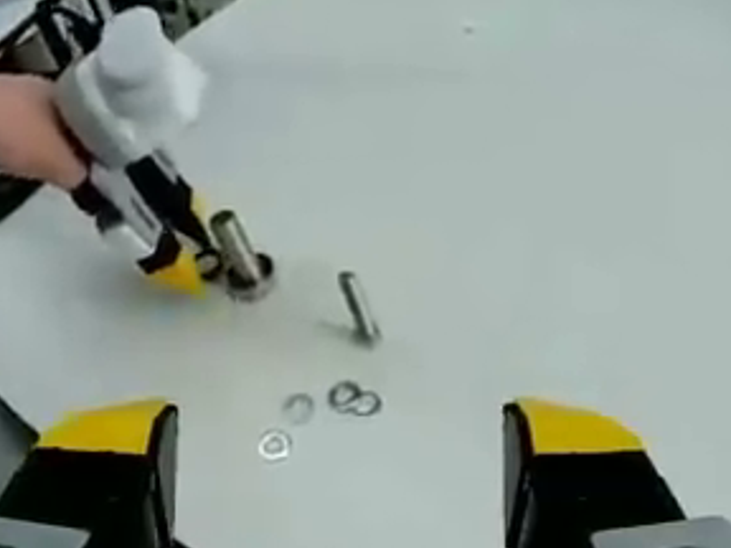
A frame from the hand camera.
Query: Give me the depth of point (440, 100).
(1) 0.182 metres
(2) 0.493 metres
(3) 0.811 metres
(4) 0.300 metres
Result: (2)
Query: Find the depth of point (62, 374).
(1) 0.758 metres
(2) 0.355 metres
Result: (2)
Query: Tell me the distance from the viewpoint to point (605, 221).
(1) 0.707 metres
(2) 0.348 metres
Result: (2)
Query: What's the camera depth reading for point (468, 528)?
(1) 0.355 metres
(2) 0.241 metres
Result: (2)
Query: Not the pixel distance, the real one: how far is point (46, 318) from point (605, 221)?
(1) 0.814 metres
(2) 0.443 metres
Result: (2)
